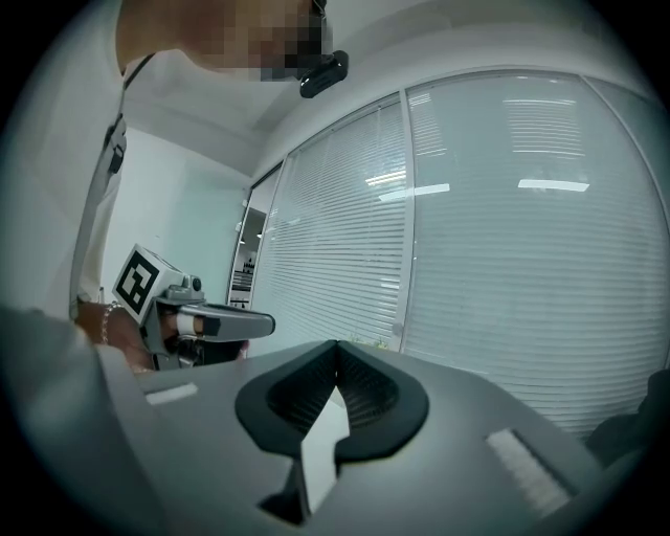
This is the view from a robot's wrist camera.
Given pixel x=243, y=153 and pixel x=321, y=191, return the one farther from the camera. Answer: pixel x=243, y=153
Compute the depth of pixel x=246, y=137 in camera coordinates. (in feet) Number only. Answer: 6.1
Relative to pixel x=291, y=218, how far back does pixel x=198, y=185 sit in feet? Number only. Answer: 1.4
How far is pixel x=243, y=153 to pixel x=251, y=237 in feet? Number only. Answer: 4.3
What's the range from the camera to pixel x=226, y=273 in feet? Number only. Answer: 5.7
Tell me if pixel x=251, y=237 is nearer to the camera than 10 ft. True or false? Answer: true
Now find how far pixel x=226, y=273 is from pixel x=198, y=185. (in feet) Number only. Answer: 3.8
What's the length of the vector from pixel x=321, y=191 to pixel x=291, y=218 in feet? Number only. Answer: 0.9
